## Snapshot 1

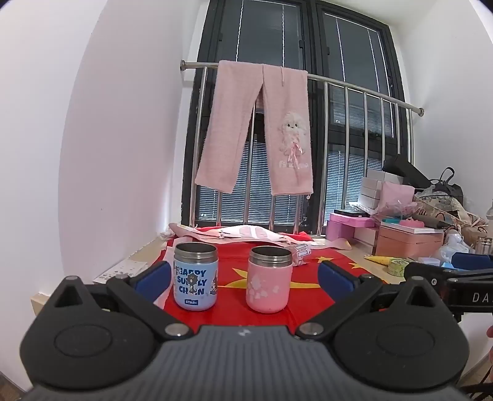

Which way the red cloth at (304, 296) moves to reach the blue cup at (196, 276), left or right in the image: left.
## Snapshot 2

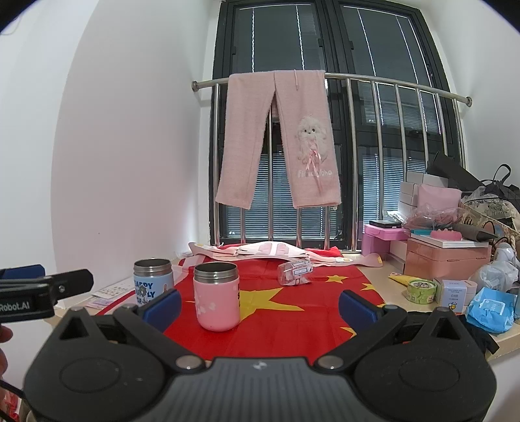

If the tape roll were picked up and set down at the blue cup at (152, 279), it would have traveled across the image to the left.
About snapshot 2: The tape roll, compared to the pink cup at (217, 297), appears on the right side in the image.
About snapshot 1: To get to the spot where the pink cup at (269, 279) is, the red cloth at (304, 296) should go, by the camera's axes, 9.0 cm to the left, 7.3 cm up and 8.8 cm back.
